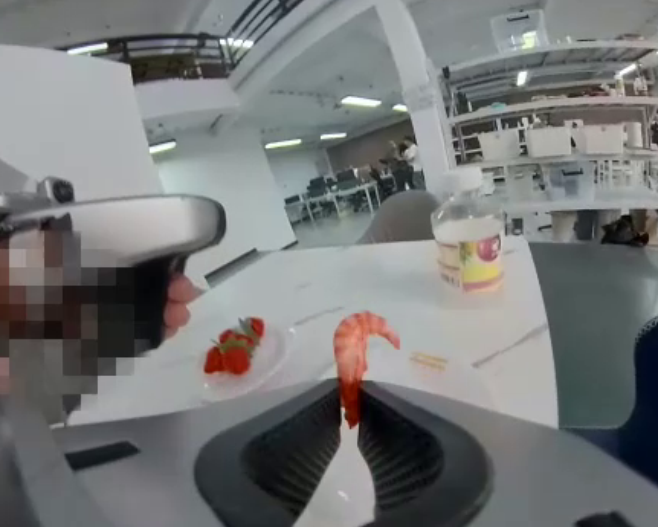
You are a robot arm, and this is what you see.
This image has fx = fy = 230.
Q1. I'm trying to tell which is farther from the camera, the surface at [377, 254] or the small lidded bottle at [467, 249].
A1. the surface at [377, 254]

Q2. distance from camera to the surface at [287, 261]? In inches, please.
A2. 23.7 in

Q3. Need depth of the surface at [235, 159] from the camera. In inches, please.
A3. 168.2 in

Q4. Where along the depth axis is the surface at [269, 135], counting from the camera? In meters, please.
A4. 5.148 m

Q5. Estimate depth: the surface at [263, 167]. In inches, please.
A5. 186.1 in

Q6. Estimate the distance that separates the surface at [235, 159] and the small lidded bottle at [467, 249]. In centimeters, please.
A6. 498.2 cm

